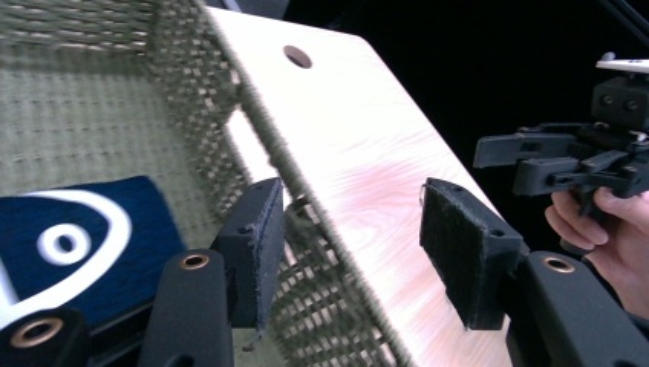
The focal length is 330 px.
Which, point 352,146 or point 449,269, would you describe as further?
point 352,146

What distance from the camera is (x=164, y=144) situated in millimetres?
288

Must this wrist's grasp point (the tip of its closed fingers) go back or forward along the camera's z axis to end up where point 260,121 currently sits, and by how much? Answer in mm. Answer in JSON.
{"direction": "forward", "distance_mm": 92}

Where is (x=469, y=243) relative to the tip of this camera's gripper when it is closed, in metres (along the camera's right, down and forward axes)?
(0.024, 0.007, -0.036)

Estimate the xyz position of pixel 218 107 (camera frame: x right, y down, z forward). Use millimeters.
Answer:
(-78, -56, 242)

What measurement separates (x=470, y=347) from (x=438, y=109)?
1116 mm

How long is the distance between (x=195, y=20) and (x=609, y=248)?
0.414 meters

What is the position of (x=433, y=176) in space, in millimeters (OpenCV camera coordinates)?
(176, -12, 536)

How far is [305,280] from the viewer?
0.207 m

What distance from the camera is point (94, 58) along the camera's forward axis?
297 millimetres

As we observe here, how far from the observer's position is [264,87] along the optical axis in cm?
41.8

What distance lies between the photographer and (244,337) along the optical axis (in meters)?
0.235

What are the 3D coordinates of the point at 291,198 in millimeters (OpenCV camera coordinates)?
(-20, 9, 201)

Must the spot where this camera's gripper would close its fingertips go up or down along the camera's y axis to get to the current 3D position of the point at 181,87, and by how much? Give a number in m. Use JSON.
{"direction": "up", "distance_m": 0.089}

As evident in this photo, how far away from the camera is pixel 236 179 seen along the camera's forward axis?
0.792 ft

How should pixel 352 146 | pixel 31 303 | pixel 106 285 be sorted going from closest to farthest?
pixel 31 303, pixel 106 285, pixel 352 146

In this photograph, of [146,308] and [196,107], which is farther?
[196,107]

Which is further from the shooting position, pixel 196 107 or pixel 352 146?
pixel 352 146

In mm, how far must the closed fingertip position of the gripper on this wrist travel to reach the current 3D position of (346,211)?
265

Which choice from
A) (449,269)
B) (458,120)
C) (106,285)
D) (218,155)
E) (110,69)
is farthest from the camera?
(458,120)

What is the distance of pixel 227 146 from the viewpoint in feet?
0.801

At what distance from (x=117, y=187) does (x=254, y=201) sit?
0.516 feet

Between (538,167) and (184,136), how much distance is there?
11.02 inches

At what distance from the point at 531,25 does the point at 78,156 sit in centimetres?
125.8

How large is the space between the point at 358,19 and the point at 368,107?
4.194 ft

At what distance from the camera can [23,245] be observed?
15.0 cm

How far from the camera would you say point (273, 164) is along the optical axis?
0.203 m
